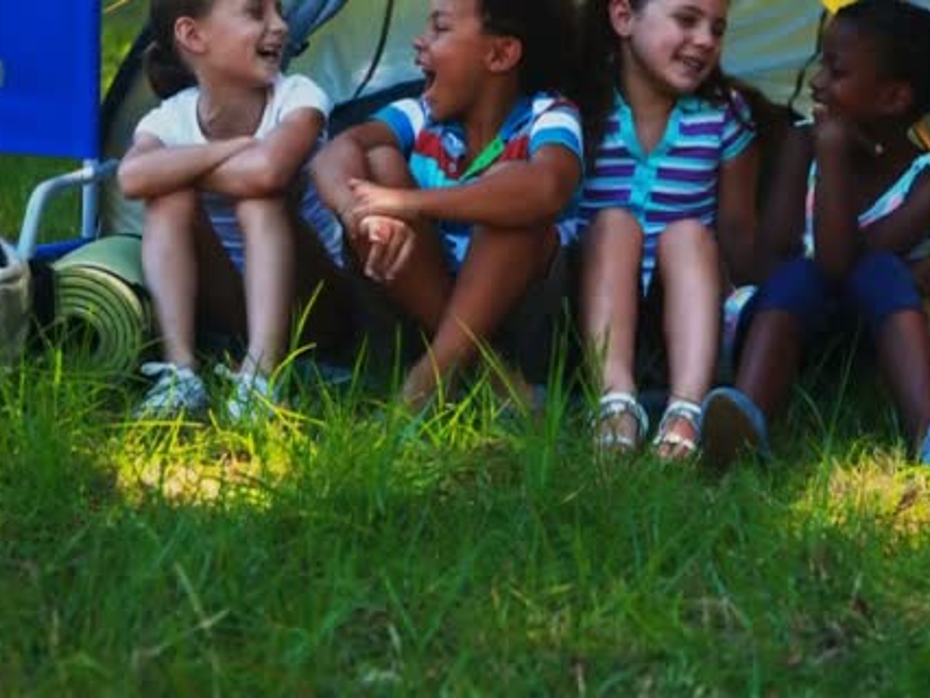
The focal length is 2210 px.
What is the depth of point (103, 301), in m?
4.148
